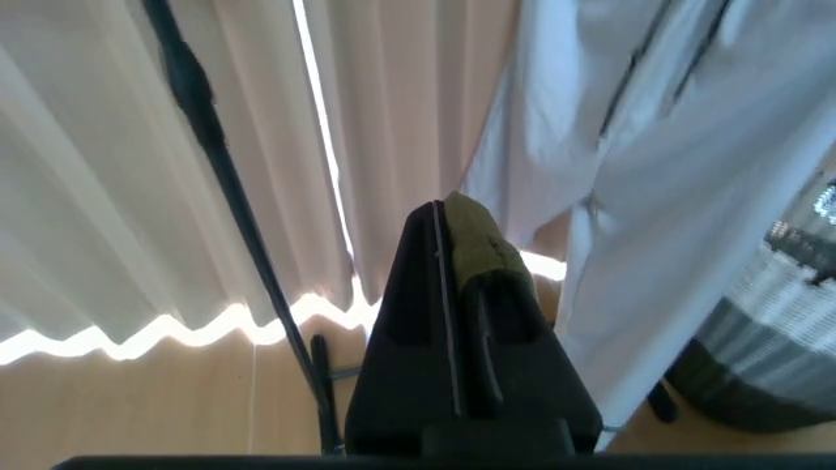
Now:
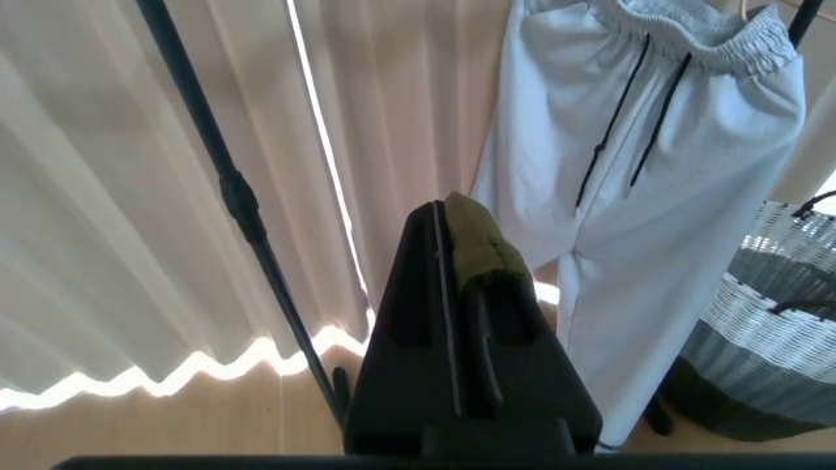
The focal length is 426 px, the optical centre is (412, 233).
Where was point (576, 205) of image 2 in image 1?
[600, 135]
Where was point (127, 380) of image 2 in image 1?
[84, 341]
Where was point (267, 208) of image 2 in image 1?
[243, 148]
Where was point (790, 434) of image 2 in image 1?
[811, 423]
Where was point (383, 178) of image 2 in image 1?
[375, 121]
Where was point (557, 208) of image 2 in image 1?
[576, 143]
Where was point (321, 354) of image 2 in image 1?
[301, 324]
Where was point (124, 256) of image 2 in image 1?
[79, 196]
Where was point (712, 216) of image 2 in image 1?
[787, 122]
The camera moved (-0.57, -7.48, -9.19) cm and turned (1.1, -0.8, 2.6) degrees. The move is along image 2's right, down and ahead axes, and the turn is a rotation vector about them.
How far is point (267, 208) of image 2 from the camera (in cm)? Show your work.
Match in image 1: (243, 148)
Lens distortion: small
Corrected for the turn = (243, 148) rotated by (-1.1, 0.8, -2.6) degrees = (247, 164)
Disparity in y = 164 - 208 = -44 px
Pixels from centre = 164 - 233 = -69 px
Depth = (focal length * move down - pixels from centre * move ahead) / disparity = (426 * (-7.48) - (-69) * (-9.19)) / (-44) = (-3186.48 - 634.11) / (-44) = -3820.59 / (-44) = 86.8 cm
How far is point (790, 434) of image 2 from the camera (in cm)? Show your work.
Match in image 1: (811, 423)
Lens distortion: too large to triangulate
Depth by eye: about 87.0 cm
